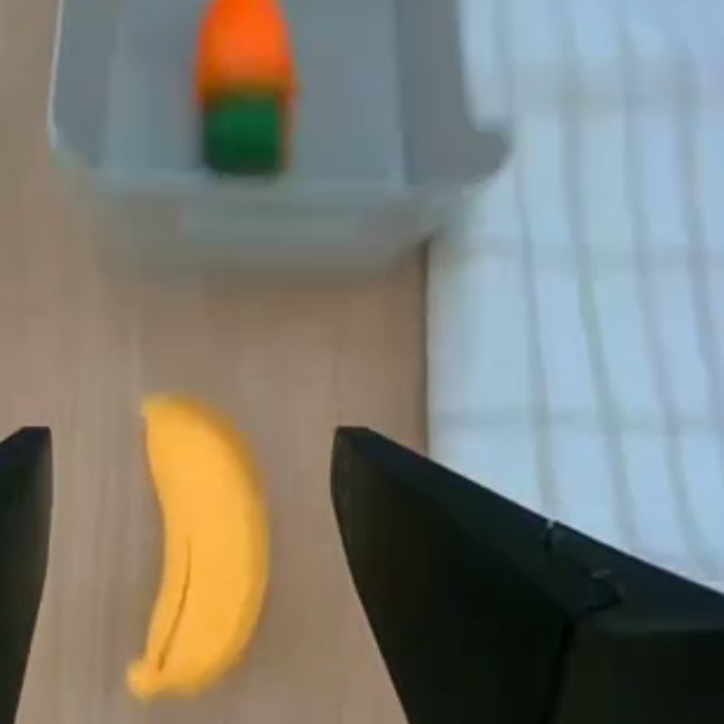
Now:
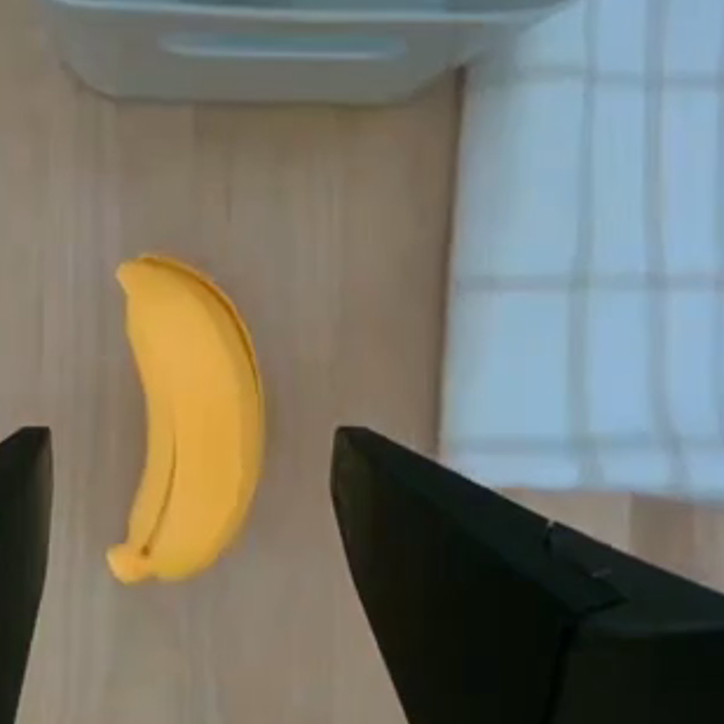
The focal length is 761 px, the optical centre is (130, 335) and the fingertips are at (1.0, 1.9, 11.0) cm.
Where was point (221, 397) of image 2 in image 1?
[230, 513]
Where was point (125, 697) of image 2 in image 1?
out of view
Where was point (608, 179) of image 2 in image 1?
[554, 335]
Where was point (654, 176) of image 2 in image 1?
[594, 334]
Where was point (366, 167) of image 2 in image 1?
[353, 330]
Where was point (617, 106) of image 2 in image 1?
[554, 278]
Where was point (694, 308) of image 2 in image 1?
[647, 445]
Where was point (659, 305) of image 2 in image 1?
[615, 442]
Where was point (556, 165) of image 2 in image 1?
[508, 323]
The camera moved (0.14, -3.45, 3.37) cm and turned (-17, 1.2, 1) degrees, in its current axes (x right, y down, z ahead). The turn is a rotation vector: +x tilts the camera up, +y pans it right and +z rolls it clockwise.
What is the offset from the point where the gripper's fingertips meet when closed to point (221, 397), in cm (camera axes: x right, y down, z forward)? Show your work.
Match in image 1: (230, 513)
Lens distortion: small
Without the rotation = (230, 513) rotated by (17, -1.2, -1) degrees = (213, 282)
Disparity in y = 282 - 397 = -115 px
Pixels from centre = 282 - 335 = -53 px
Depth = (focal length * move down - pixels from centre * move ahead) / disparity = (761 * (-3.45) - (-53) * 3.37) / (-115) = (-2625.45 - (-178.61)) / (-115) = -2446.84 / (-115) = 21.3 cm
Right of the camera = (x - centre x) * depth / focal length = (221 - 130) * 21.3 / 761 = 2.5 cm
Down from the camera = (y - centre y) * depth / focal length = (397 - 335) * 21.3 / 761 = 1.7 cm
From the fingertips = (right, down, depth) - fingertips = (2.5, 1.7, 21.3) - (1.0, 1.9, 11.0) = (1.5, -0.2, 10.3) cm
Between the fingers? no
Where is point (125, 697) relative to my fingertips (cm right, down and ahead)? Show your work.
Match in image 1: out of view, so can't triangulate
Estimated depth ≈ 23.7 cm
Right of the camera = (x - centre x) * depth / focal length = (125 - 130) * 23.7 / 761 = -0.2 cm
Down from the camera = (y - centre y) * depth / focal length = (697 - 335) * 23.7 / 761 = 11.3 cm
From the fingertips = (right, down, depth) - fingertips = (-0.2, 11.3, 23.7) - (1.0, 1.9, 11.0) = (-1.2, 9.4, 12.7) cm
Between the fingers? no
